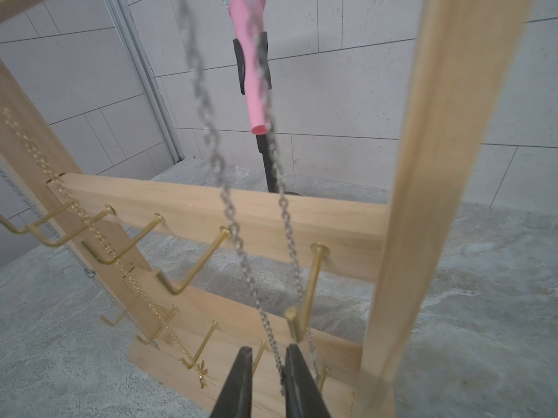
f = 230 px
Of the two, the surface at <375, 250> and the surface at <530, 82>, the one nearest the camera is the surface at <375, 250>.
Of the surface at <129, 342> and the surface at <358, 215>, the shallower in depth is the surface at <358, 215>.
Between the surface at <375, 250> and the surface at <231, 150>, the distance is 57 cm.
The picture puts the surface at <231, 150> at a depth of 60 cm.
